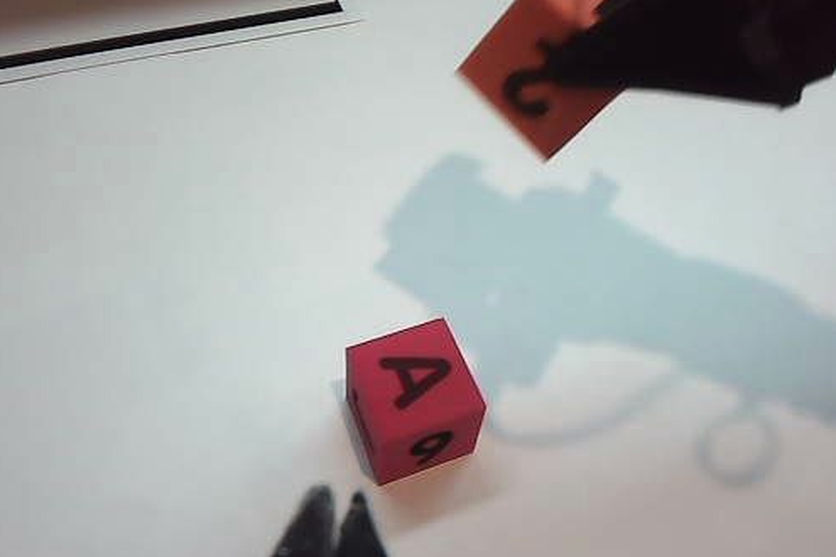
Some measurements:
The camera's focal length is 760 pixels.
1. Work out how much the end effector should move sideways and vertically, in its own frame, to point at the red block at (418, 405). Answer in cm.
right: 0.9cm, down: 16.3cm
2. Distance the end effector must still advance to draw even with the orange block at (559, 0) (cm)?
19.7cm
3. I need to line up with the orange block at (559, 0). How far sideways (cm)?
right: 5.6cm
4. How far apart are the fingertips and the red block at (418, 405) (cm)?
25.4cm
